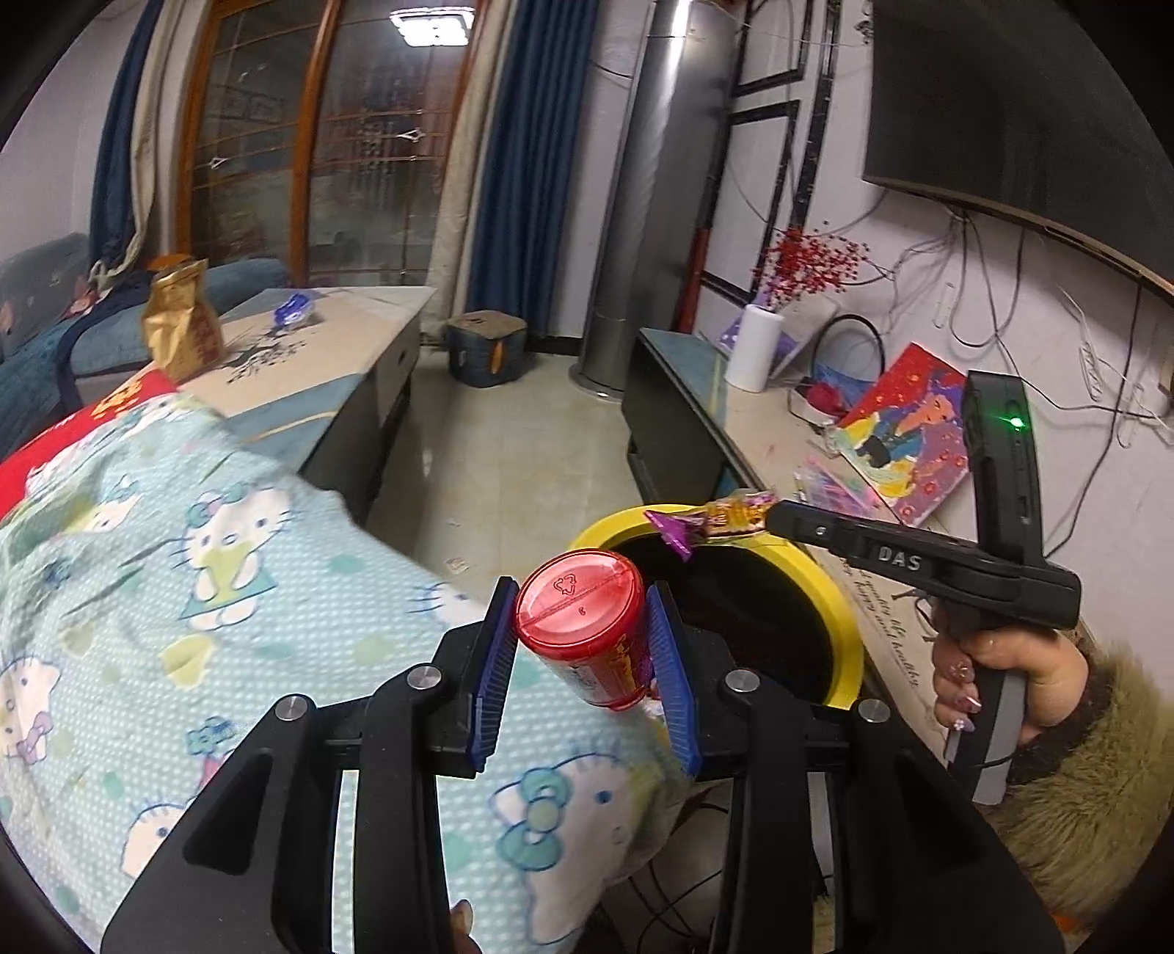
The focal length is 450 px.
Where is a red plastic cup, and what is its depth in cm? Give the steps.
Position in the image: (580, 607)
Endpoints: (519, 638), (643, 625)
Size in the image = √((643 - 519)² + (638 - 625)²) = 125 px
True size ≈ 3.0 cm
Depth = focal length × true size / size in the image = 450 × 3.0 / 125 = 10.8 cm
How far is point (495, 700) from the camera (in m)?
0.082
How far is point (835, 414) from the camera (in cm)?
88.2
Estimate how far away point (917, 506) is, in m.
0.626
